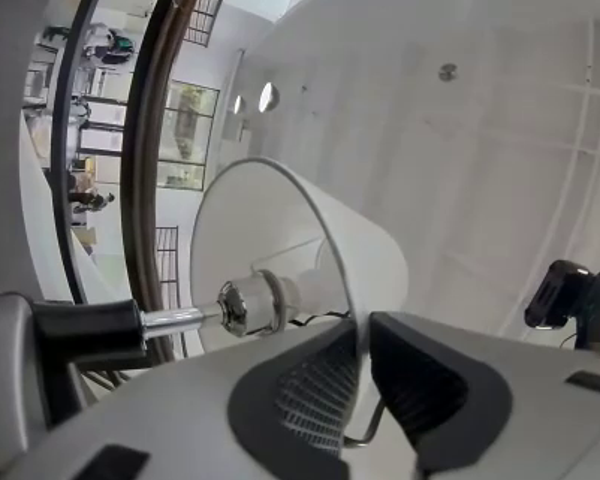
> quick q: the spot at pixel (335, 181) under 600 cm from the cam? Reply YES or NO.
YES
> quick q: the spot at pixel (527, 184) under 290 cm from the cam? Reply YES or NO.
YES
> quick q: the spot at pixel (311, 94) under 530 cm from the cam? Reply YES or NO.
YES
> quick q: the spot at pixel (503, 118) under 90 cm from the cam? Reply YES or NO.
NO
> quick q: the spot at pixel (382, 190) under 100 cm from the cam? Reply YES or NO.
NO
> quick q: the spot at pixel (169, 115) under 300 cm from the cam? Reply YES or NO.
NO
